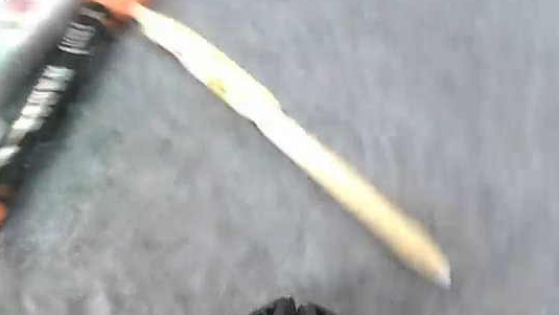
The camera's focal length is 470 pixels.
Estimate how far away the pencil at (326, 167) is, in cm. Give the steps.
Physical size ≈ 14.9 cm
Opposite edges: (141, 5), (449, 275)
Size in the image = √((449 − 141)² + (275 − 5)²) = 410 px
Distance from the camera = focal length × physical size / size in the image = 470 × 14.9 / 410 = 17.1 cm
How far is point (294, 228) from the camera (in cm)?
16.7
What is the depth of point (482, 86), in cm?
20.7
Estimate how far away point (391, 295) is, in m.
0.17
